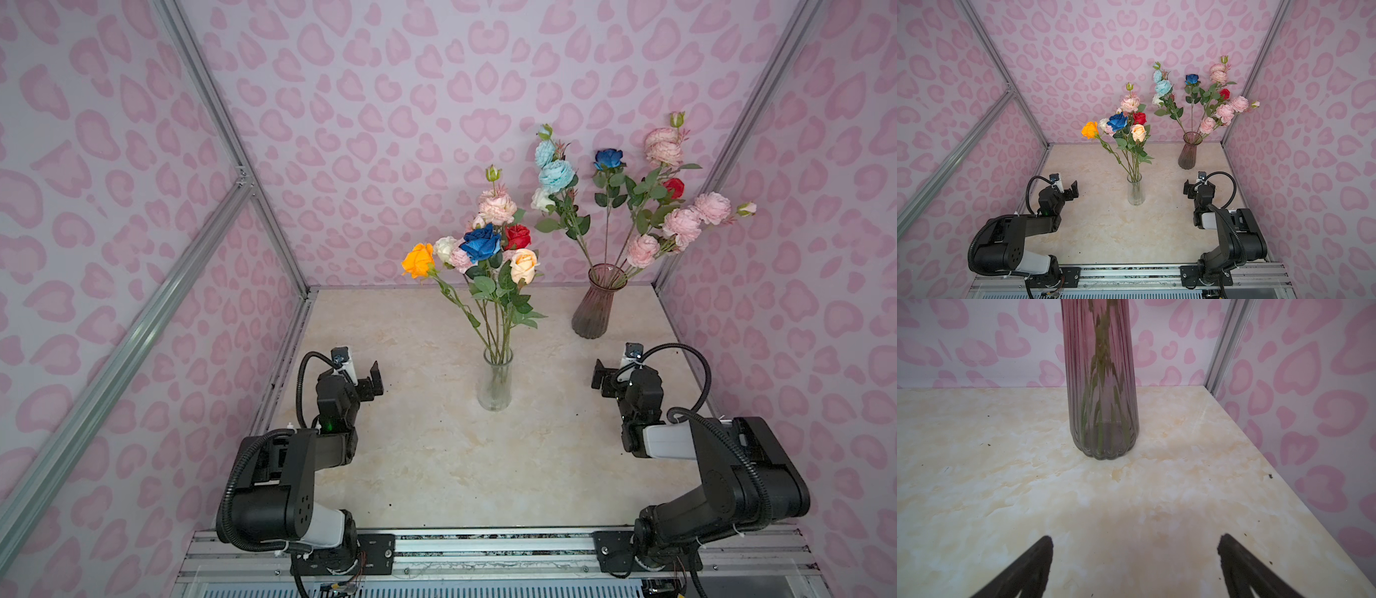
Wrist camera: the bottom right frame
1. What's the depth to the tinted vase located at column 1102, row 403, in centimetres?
19.2
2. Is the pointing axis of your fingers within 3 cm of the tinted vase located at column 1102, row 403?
nope
